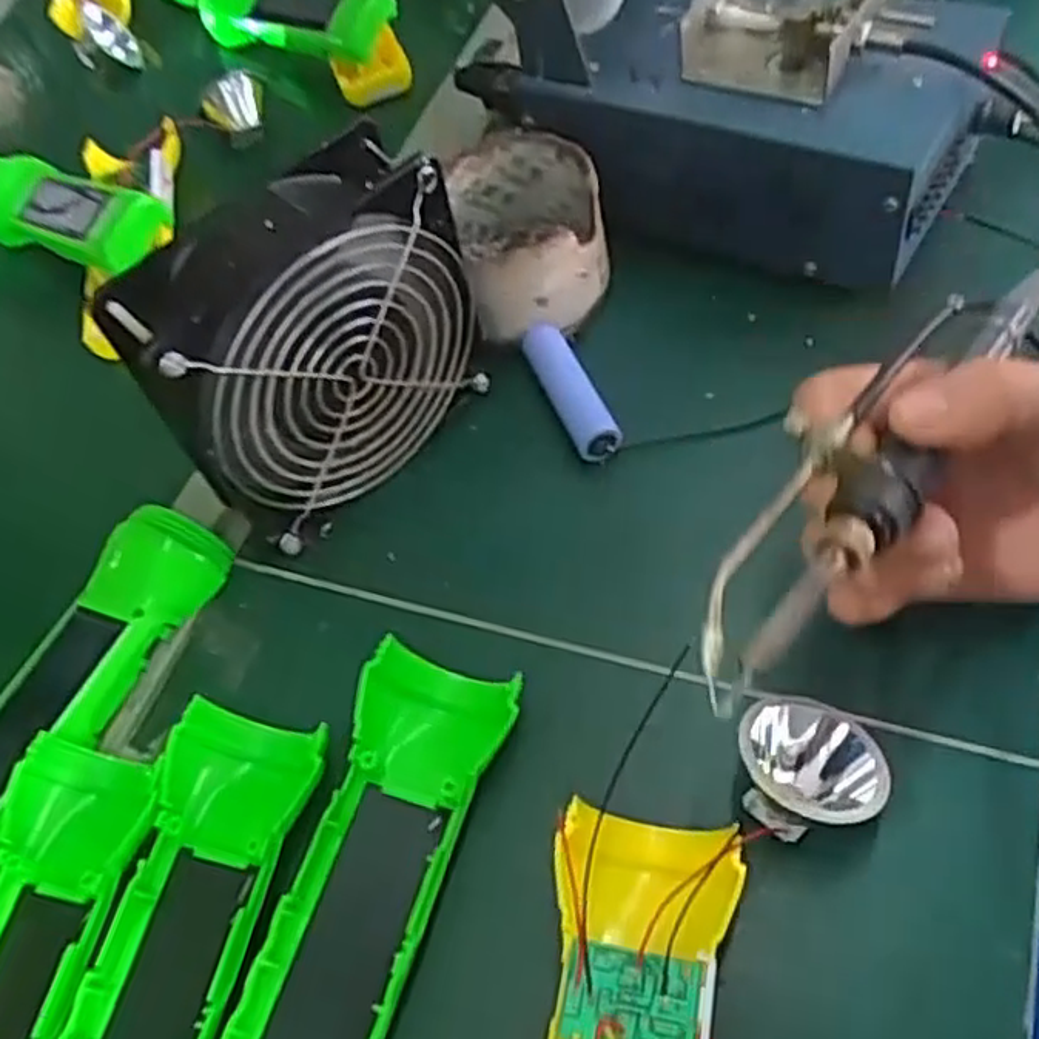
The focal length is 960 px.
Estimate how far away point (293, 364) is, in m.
0.332
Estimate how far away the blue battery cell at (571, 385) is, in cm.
39.5
